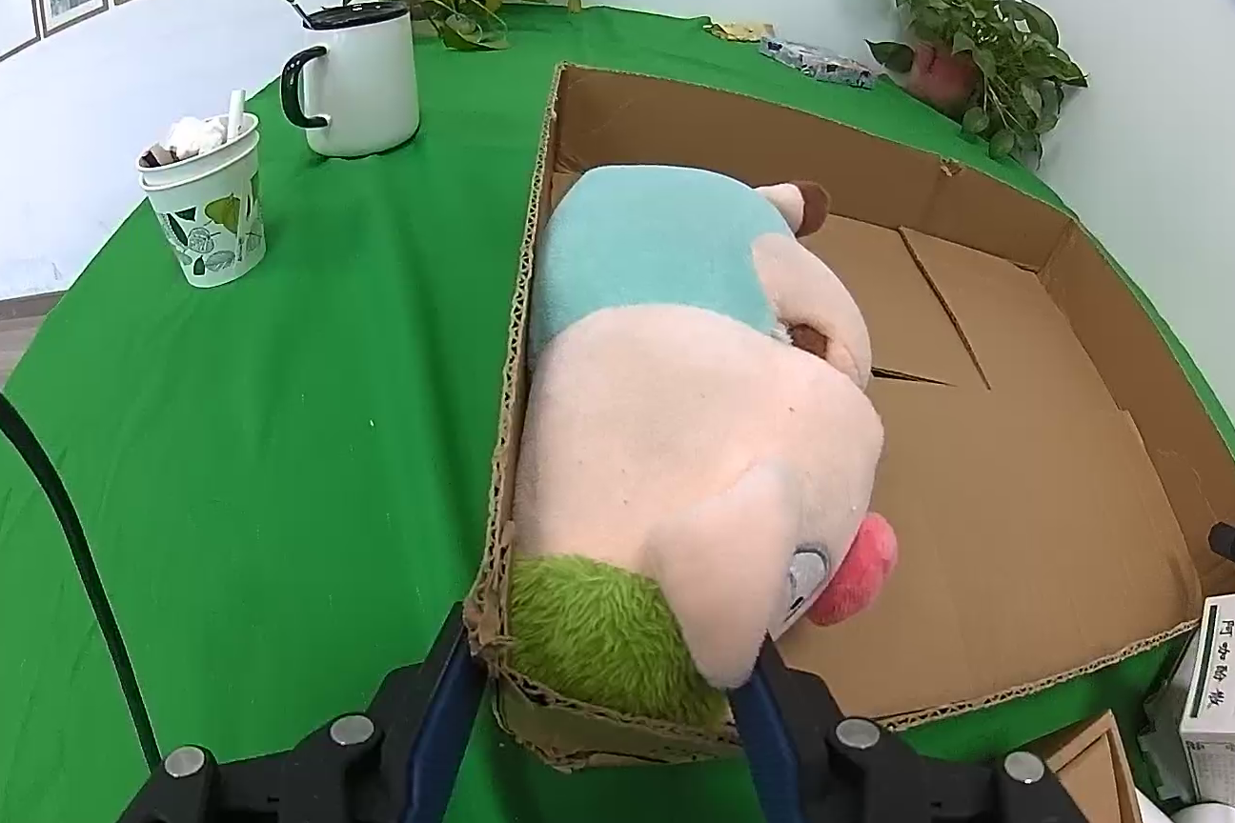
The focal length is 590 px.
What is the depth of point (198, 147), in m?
0.208
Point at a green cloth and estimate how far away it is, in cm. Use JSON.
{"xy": [273, 447], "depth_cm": 20.5}
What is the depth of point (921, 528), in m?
0.226
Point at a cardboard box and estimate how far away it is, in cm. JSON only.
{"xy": [1057, 477], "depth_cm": 26.0}
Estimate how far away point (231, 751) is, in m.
0.138
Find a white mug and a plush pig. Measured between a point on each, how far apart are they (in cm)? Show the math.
White mug: pixel (348, 90), depth: about 30.8 cm
Plush pig: pixel (702, 438), depth: about 12.0 cm
Offset in the image plane: about 31.3 cm
Depth offset = 30.8 - 12.0 = 18.8 cm
Distance = sqrt(offset in the image plane^2 + depth offset^2) = sqrt(31.3^2 + 18.8^2) = 36.5 cm
